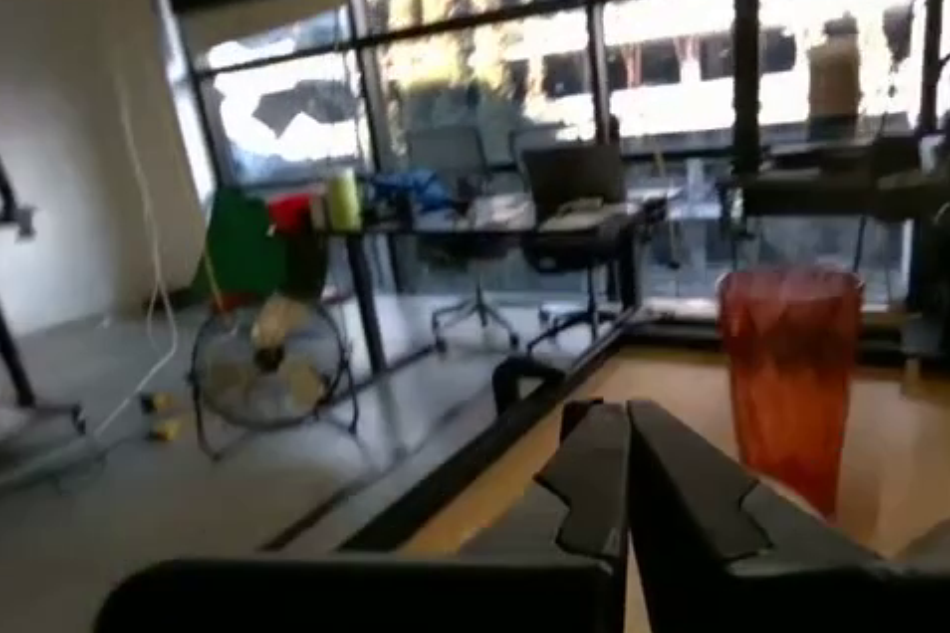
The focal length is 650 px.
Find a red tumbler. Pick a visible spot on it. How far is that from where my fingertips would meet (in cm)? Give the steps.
Where the fingertips would meet: pixel (621, 431), depth: about 11.0 cm
Red tumbler: pixel (787, 305), depth: about 39.0 cm
Forward = object depth - fingertip depth = 39.0 - 11.0 = 28.0 cm
Right of the fingertips: about 12.7 cm
Down from the fingertips: about -2.7 cm
Total distance = sqrt(forward^2 + right^2 + down^2) = sqrt(28.0^2 + 12.7^2 + (-2.7)^2) = 30.9 cm
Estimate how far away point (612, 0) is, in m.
3.12
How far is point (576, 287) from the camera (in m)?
3.42
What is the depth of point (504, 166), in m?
3.57
